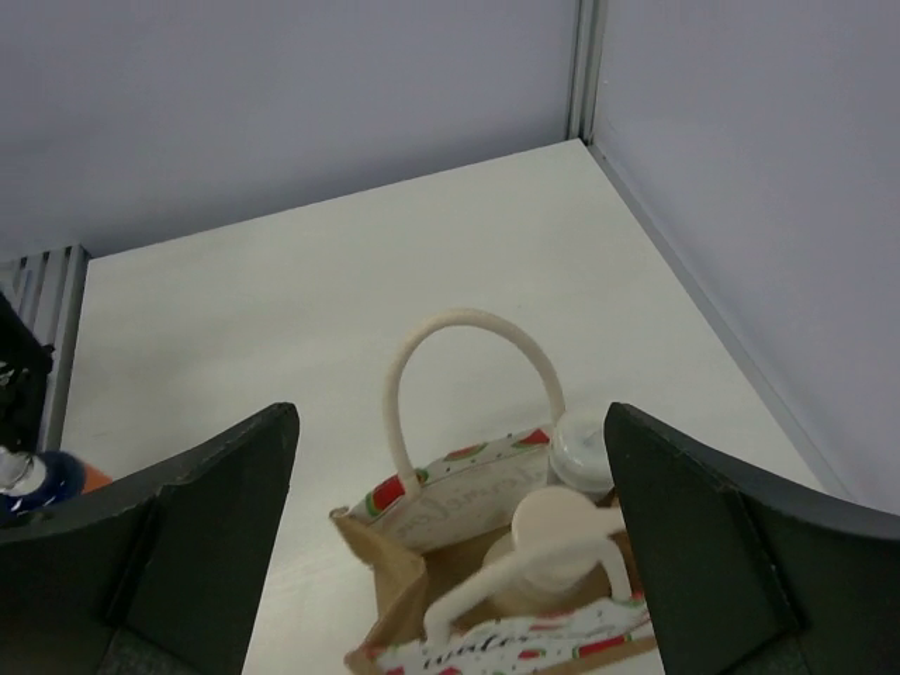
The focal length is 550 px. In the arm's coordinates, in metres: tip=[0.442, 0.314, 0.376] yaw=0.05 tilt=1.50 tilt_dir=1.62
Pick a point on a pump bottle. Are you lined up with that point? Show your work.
Pump bottle: pixel (556, 542)
Going straight down, the gripper lands at: (478, 630)
Gap right in the picture ≈ 0.044 m
Gap up in the picture ≈ 0.010 m
Picture right, in the arm's axes = (cos(yaw), sin(yaw)) = (cos(0.05), sin(0.05)) = (0.999, 0.050)
Picture up, in the arm's axes = (-sin(yaw), cos(yaw)) = (-0.050, 0.999)
Move = gap right · picture right + gap up · picture up = 0.044 · (0.999, 0.050) + 0.010 · (-0.050, 0.999) = (0.043, 0.012) m
New position = tip + move = (0.442, 0.314) + (0.043, 0.012) = (0.485, 0.326) m
Length of the move = √(0.043² + 0.012²) = 0.045 m
Lined up (within 0.02 m)? 0.045 ≥ 0.02, so no
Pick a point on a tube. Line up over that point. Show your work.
Tube: pixel (581, 447)
Going straight down, the gripper lands at: (478, 630)
Gap right in the picture ≈ 0.067 m
Gap up in the picture ≈ 0.069 m
Picture right, in the arm's axes = (cos(yaw), sin(yaw)) = (cos(0.05), sin(0.05)) = (0.999, 0.050)
Picture up, in the arm's axes = (-sin(yaw), cos(yaw)) = (-0.050, 0.999)
Move = gap right · picture right + gap up · picture up = 0.067 · (0.999, 0.050) + 0.069 · (-0.050, 0.999) = (0.063, 0.072) m
New position = tip + move = (0.442, 0.314) + (0.063, 0.072) = (0.505, 0.386) m
Length of the move = √(0.063² + 0.072²) = 0.096 m
Already lined up (within 0.02 m)? 0.096 ≥ 0.02, so no
